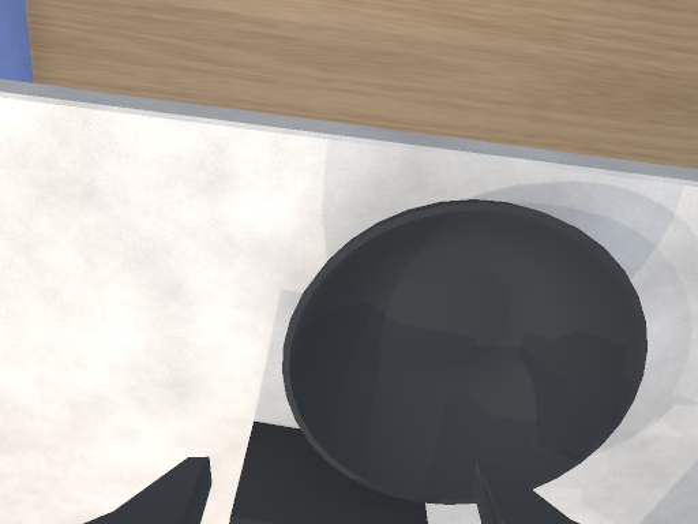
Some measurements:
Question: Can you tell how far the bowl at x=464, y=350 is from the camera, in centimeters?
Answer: The depth is 29.0 centimeters.

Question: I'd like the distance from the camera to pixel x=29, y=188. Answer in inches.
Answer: It's 10.3 inches away.

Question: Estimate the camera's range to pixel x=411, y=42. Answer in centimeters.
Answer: Maybe 88.6 centimeters.

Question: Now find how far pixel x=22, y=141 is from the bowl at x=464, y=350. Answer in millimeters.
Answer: About 226 millimeters, straight-line.

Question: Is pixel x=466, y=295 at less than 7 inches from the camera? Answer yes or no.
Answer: No

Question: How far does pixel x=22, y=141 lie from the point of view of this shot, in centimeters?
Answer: Depth: 25.3 centimeters.

